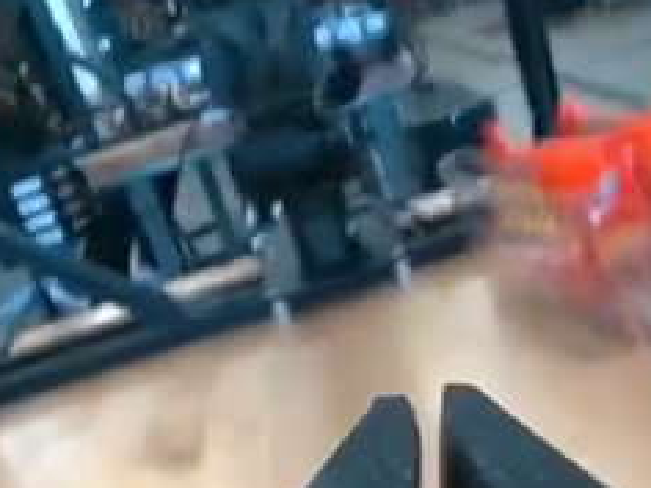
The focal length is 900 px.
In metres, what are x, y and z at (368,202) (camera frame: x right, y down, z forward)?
(0.036, -0.034, 0.759)

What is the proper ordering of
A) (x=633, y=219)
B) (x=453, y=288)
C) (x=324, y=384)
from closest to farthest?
(x=633, y=219) < (x=324, y=384) < (x=453, y=288)

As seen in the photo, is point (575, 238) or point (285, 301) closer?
point (575, 238)

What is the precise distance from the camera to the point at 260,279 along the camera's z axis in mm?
775

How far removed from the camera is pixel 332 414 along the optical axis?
0.55 m

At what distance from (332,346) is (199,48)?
228 mm

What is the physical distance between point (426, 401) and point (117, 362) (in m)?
0.32

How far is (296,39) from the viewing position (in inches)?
22.68

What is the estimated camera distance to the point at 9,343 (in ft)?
2.67

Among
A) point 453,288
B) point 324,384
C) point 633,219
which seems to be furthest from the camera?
point 453,288

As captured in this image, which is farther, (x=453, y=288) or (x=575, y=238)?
(x=453, y=288)

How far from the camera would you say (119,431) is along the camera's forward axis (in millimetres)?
626

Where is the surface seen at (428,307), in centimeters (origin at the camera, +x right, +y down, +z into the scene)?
(7.6, 4.7, 66.0)

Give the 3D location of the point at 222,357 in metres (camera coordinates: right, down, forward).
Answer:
(-0.080, 0.089, 0.697)

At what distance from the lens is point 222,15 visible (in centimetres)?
56.8

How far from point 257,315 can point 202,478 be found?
9.08 inches

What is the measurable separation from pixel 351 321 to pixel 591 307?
193 mm

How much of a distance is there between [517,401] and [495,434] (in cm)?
42.8

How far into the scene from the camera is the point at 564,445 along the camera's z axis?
450 millimetres

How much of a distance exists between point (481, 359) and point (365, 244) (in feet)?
0.71

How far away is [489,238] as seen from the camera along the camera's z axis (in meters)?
0.64

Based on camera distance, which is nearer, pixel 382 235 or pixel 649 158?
pixel 649 158

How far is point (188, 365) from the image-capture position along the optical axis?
69.9 centimetres
